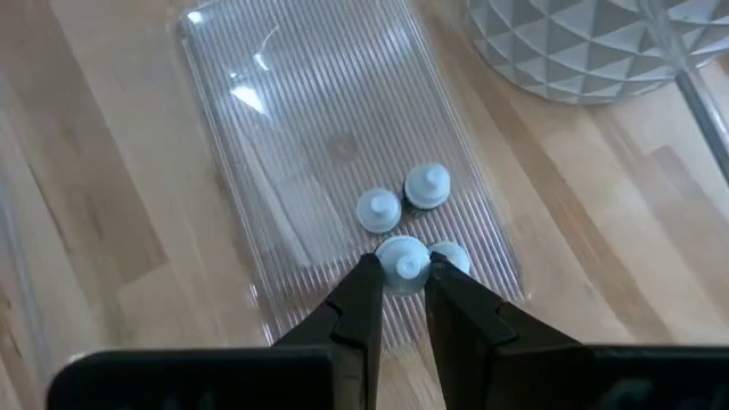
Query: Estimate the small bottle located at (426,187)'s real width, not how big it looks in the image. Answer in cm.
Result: 2.1 cm or so.
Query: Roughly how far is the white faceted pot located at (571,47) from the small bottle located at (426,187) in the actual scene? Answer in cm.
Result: Around 7.8 cm.
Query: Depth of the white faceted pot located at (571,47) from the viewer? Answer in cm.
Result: Estimated at 14.1 cm.
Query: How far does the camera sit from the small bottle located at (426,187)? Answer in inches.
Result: That's 6.6 in.
